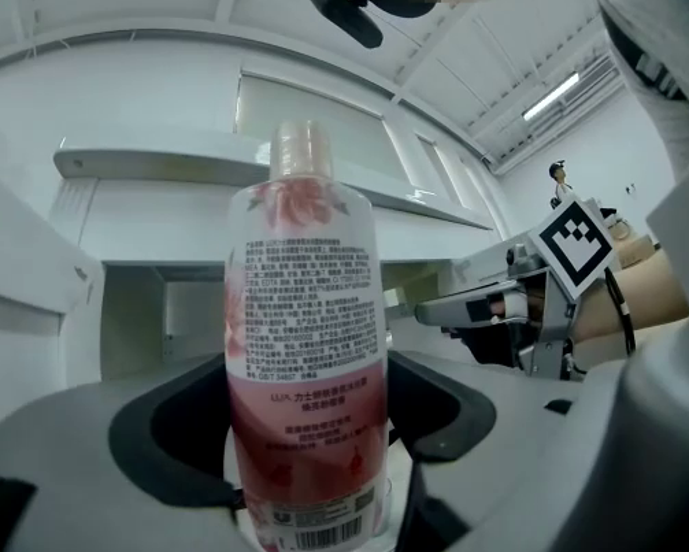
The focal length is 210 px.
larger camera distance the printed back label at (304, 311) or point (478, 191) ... Point (478, 191)
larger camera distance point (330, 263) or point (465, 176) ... Point (465, 176)
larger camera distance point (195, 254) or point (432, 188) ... Point (432, 188)
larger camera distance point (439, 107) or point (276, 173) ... Point (439, 107)
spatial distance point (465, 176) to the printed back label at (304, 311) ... 114.9 inches
